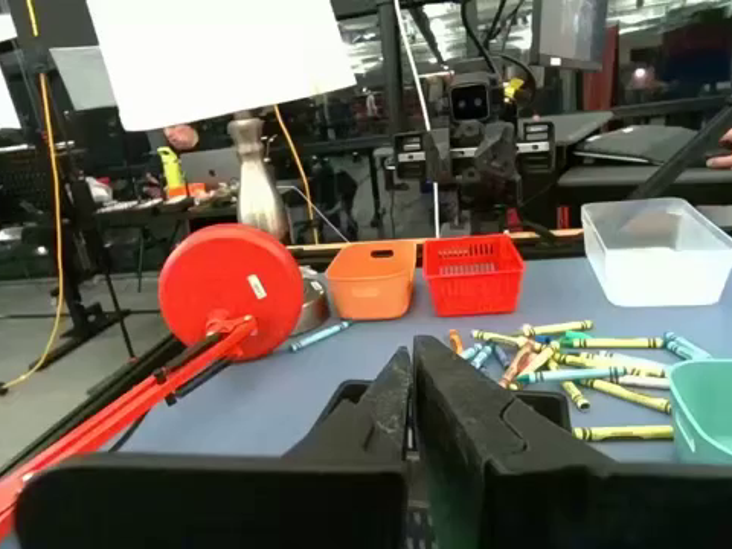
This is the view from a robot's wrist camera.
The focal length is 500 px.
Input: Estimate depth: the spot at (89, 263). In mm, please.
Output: 2694 millimetres.
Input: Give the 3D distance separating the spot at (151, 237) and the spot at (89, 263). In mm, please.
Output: 802 millimetres.
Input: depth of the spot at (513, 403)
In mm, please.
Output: 74 millimetres.
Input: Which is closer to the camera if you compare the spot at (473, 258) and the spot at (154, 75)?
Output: The spot at (154, 75).
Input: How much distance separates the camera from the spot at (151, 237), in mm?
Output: 3471 millimetres.
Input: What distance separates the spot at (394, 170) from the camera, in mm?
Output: 603 millimetres.
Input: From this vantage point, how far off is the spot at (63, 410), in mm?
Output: 2098 millimetres.
